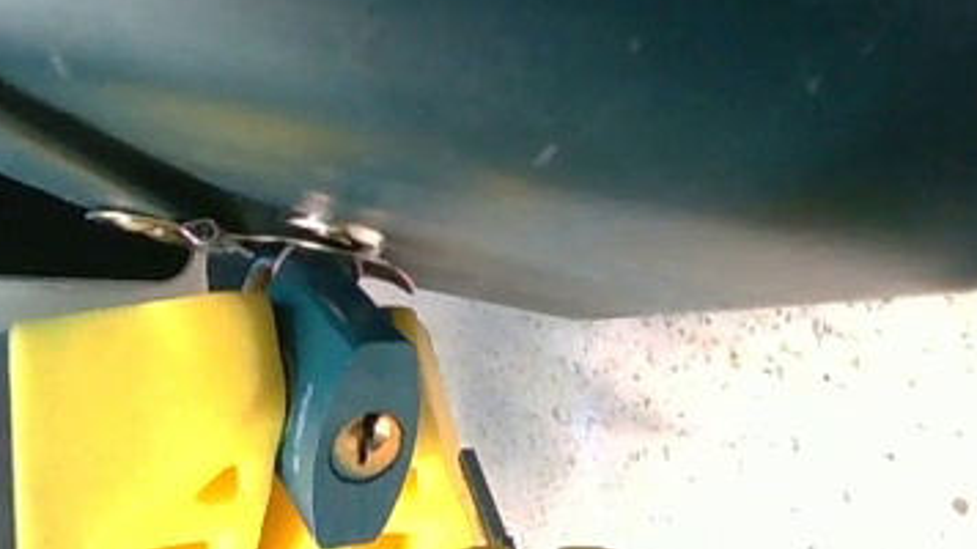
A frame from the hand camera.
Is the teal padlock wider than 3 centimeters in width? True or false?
false
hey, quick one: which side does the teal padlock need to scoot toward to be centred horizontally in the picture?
right
